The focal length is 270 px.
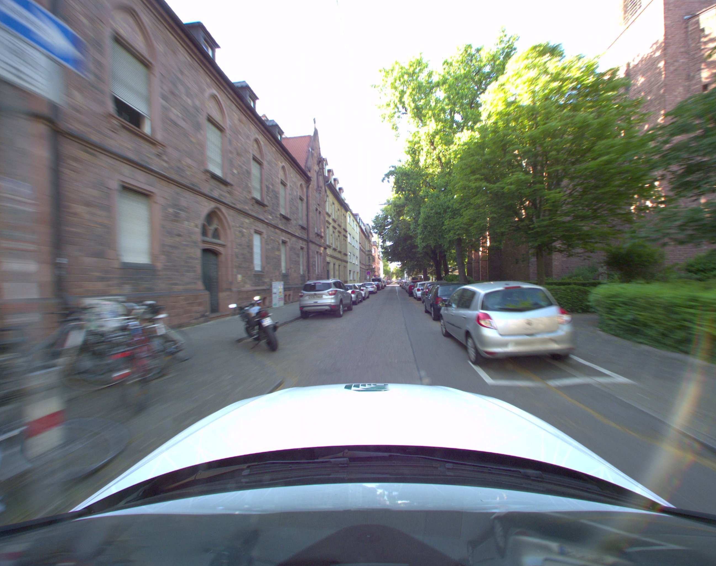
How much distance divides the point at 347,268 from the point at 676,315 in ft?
111

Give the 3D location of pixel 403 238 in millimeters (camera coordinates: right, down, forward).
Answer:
(5775, -5501, 33407)

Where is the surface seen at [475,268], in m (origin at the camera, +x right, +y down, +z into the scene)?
(24.67, -3.04, 55.84)

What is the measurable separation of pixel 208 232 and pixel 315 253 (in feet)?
39.8

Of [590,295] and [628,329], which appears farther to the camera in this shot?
[590,295]

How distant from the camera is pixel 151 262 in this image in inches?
310

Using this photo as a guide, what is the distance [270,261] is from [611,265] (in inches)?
717

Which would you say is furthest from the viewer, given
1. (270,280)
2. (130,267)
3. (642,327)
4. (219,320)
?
(270,280)

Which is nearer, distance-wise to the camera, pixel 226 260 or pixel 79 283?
pixel 79 283

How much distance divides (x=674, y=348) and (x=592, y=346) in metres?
1.17

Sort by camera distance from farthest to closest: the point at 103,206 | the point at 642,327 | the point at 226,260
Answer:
1. the point at 226,260
2. the point at 103,206
3. the point at 642,327

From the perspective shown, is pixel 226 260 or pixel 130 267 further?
pixel 226 260

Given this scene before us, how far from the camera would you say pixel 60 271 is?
18.4 ft

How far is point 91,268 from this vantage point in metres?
6.19

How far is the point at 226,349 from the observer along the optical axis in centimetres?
634

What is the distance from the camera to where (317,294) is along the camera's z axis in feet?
37.1

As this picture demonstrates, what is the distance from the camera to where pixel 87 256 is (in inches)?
241

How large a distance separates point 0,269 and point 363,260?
177 ft

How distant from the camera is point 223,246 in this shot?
442 inches

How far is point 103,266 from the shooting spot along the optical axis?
254 inches

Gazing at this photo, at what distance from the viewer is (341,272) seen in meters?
34.4

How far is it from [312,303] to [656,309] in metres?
9.91

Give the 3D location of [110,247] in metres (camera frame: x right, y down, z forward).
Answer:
(-5.97, -0.84, 6.59)
